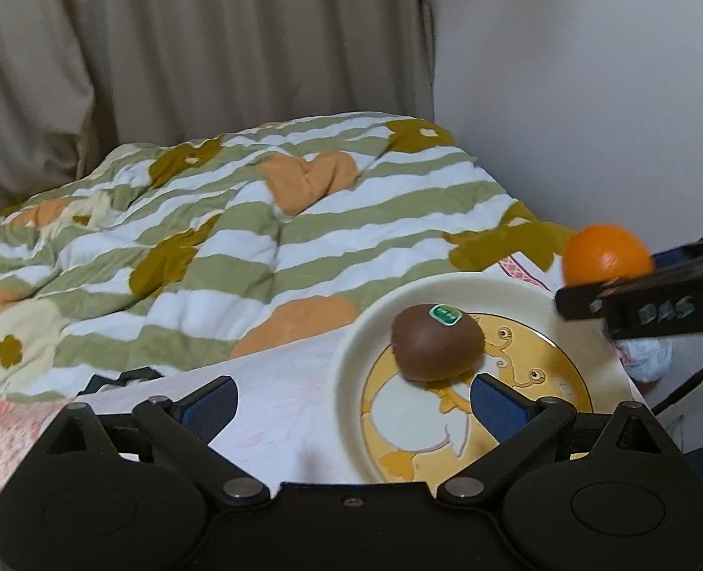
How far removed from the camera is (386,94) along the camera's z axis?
1.266m

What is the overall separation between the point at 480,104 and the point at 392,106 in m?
0.451

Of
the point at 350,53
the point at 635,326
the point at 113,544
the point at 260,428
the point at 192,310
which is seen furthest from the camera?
the point at 350,53

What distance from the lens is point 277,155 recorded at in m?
0.833

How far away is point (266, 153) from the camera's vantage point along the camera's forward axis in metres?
0.865

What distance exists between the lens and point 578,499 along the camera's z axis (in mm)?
50

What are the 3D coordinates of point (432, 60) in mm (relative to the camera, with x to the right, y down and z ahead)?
(266, -751, 1075)

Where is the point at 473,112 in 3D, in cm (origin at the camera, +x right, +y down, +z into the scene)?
(35.7, -50.9, 98.4)

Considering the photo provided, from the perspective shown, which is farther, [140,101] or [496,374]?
[140,101]

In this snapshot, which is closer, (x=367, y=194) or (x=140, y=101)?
(x=367, y=194)

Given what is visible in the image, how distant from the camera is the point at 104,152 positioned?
3.386ft

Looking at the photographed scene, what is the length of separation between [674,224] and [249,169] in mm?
890

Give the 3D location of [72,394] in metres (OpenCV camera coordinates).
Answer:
(-0.426, 0.162, 0.439)

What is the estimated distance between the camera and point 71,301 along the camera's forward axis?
1.839 ft

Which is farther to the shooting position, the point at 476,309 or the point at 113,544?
the point at 476,309

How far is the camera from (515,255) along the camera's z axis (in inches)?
13.79

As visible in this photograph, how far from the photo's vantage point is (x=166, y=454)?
7.1 cm

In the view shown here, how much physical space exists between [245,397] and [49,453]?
19.2 centimetres

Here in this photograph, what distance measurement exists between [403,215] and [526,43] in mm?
533

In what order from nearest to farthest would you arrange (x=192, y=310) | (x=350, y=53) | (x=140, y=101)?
(x=192, y=310) → (x=140, y=101) → (x=350, y=53)

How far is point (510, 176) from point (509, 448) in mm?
999

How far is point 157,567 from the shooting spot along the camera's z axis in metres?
0.037

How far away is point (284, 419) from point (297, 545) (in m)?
0.200
